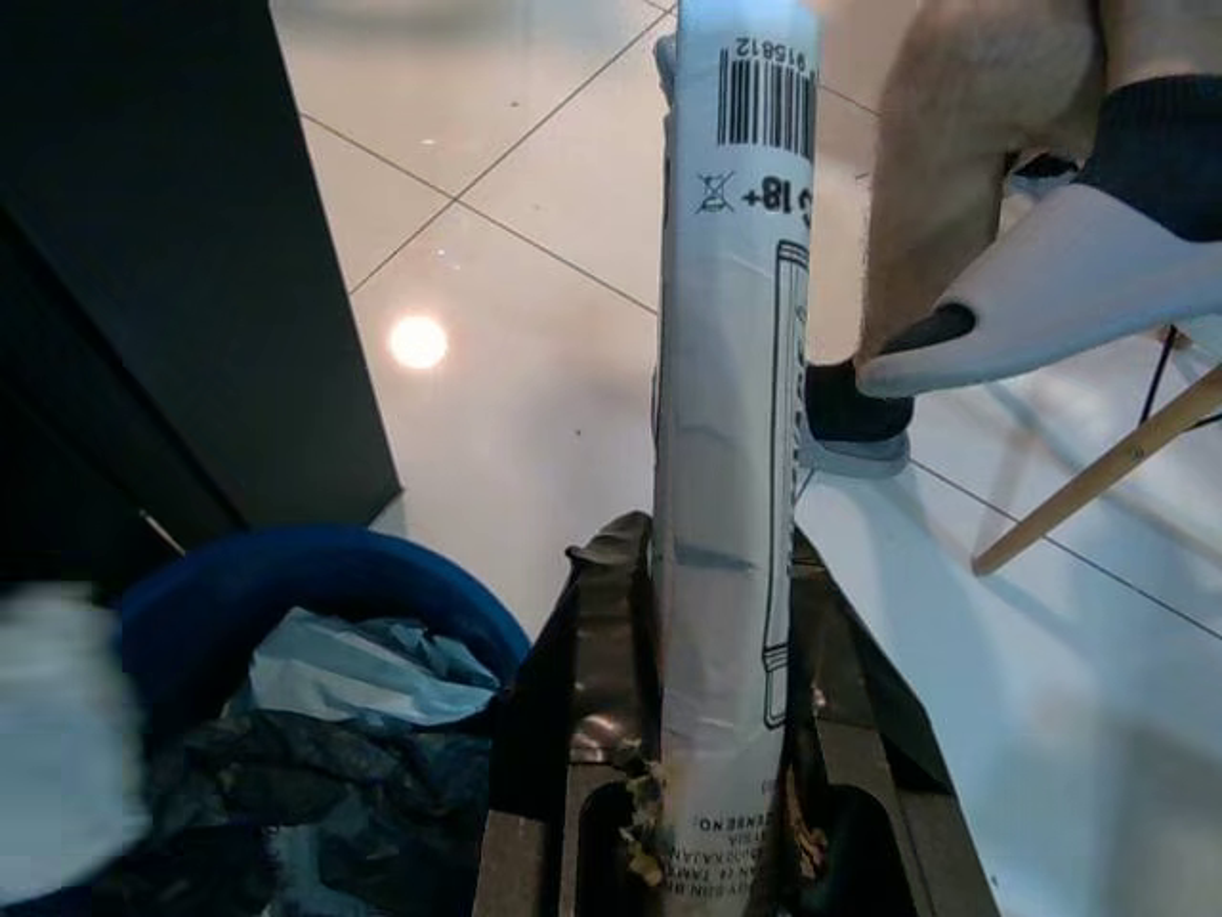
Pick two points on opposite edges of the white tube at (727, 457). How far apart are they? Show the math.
Physical span ≈ 1.1 cm
Edges: (660, 454), (794, 461)
Span in the image = √((794 - 660)² + (461 - 454)²) = 134 px
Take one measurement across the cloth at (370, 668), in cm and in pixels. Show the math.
Physical span ≈ 6.4 cm
Edges: (363, 722), (378, 620)
Span in the image = √((378 - 363)² + (722 - 620)²) = 103 px
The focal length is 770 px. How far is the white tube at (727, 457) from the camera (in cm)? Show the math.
Depth = focal length × physical span / span in the image = 770 × 1.1 / 134 = 6.3 cm
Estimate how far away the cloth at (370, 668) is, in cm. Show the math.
Depth = focal length × physical span / span in the image = 770 × 6.4 / 103 = 47.8 cm
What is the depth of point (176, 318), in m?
0.393
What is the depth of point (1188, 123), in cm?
41.1
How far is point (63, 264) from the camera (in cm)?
32.1
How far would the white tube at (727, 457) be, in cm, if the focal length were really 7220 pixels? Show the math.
Depth = focal length × physical span / span in the image = 7220 × 1.1 / 134 = 59.3 cm
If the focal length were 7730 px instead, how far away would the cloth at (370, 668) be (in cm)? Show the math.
Depth = focal length × physical span / span in the image = 7730 × 6.4 / 103 = 480.3 cm
